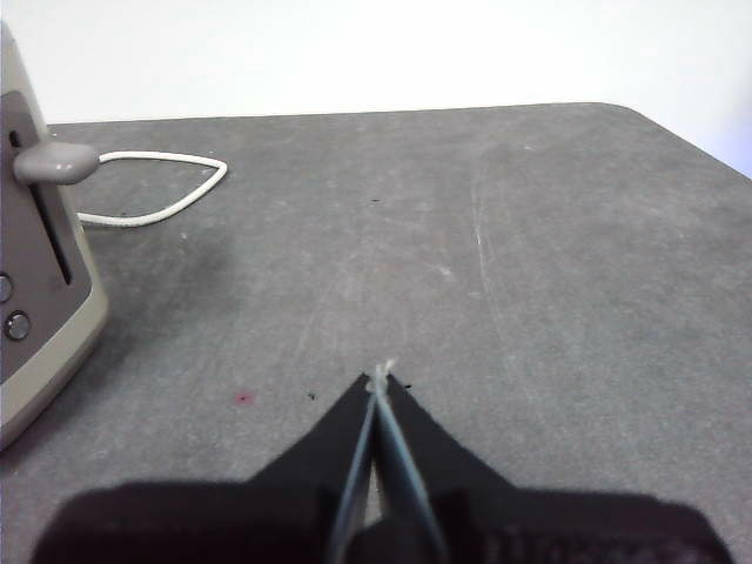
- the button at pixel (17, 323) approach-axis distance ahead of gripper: 101 mm
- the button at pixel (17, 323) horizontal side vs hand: Left
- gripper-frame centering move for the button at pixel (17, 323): Left: 165 mm, down: 32 mm
